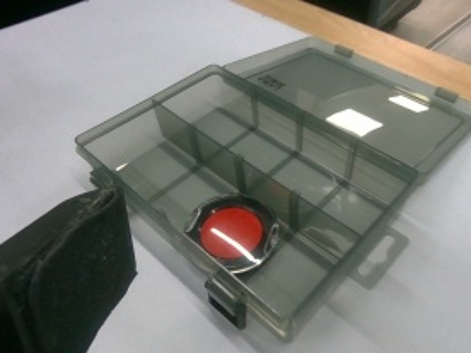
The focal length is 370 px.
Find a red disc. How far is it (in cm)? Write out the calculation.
Location: (231, 231)
Edge pixels: (200, 232), (261, 232)
Span in pixels = 261 − 200 = 61 px
Physical span ≈ 4.0 cm
Depth = focal length × physical span ÷ span in pixels = 370 × 4.0 ÷ 61 = 24.3 cm
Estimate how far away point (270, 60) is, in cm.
36.5
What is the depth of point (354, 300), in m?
0.225
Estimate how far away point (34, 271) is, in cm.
5.7
